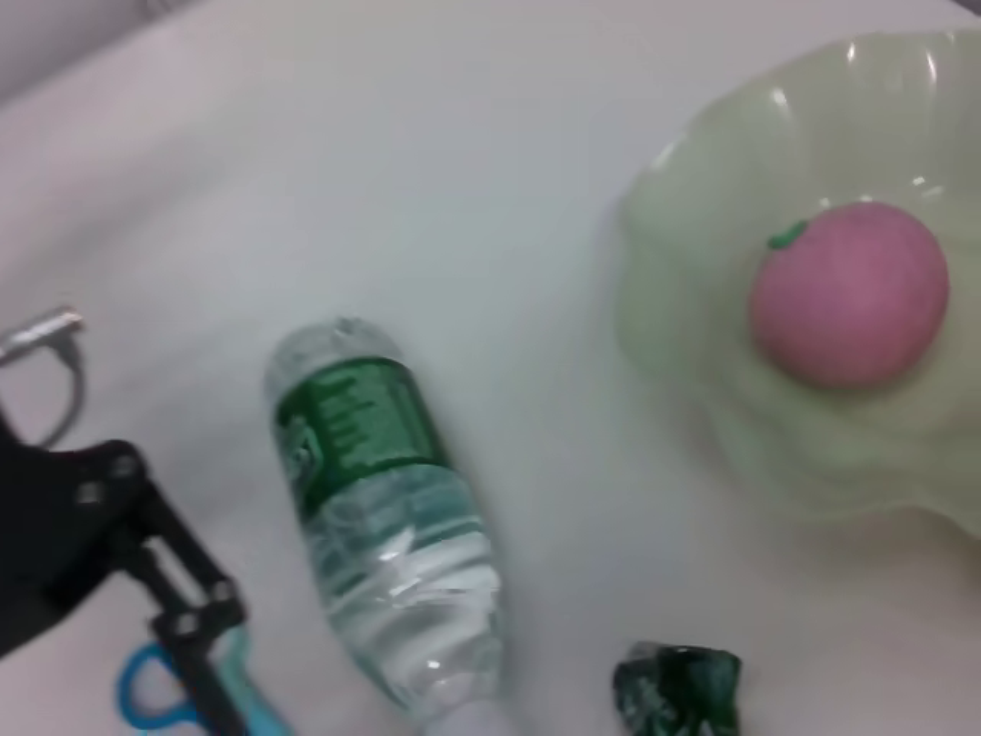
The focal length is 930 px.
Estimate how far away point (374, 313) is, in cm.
42.9
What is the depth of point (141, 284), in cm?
47.9
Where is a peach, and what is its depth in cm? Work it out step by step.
Position in the image: (848, 292)
Edges: (801, 235), (909, 369)
Apparent span = sqrt((909 - 801)^2 + (369 - 235)^2) = 172 px
Real span: about 5.8 cm
Depth = focal length * real span / apparent span = 930 * 5.8 / 172 = 31.4 cm
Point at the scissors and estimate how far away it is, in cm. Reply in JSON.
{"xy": [155, 689], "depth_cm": 34.3}
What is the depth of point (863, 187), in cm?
38.4
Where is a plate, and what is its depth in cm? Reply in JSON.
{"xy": [692, 308], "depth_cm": 34.9}
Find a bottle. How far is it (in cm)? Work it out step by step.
Position in the image: (385, 529)
Edges: (309, 551), (477, 504)
Apparent span = sqrt((477 - 309)^2 + (551 - 504)^2) = 174 px
Real span: about 5.8 cm
Depth = focal length * real span / apparent span = 930 * 5.8 / 174 = 31.0 cm
